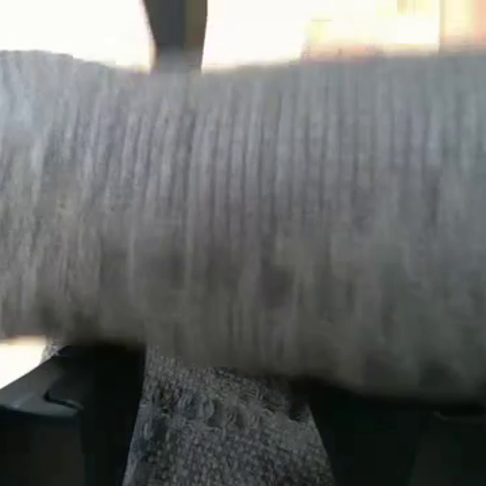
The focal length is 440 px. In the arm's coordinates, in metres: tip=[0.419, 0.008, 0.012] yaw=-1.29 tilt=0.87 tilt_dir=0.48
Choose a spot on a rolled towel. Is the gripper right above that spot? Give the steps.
Rolled towel: at (289, 231)
Going straight down, the gripper lands at: (225, 323)
Offset right in the picture ≈ 0.017 m
Offset up in the picture ≈ -0.005 m, after correcting for the viewing angle (in raw pixels, the point is above the landing spot)
Picture right, in the arm's axes = (cos(yaw), sin(yaw)) = (cos(-1.29), sin(-1.29)) = (0.277, -0.961)
Picture up, in the arm's axes = (-sin(yaw), cos(yaw)) = (0.961, 0.277)
Move = offset right · picture right + offset up · picture up = 0.017 · (0.277, -0.961) + (-0.005) · (0.961, 0.277) = (0.000, -0.018) m
Goal = tip + move = (0.419, 0.008) + (0.000, -0.018) = (0.419, -0.010) m
Length of the move = √(0.000² + (-0.018)²) = 0.018 m
Lined up (within 0.02 m)? 0.018 < 0.02, so yes
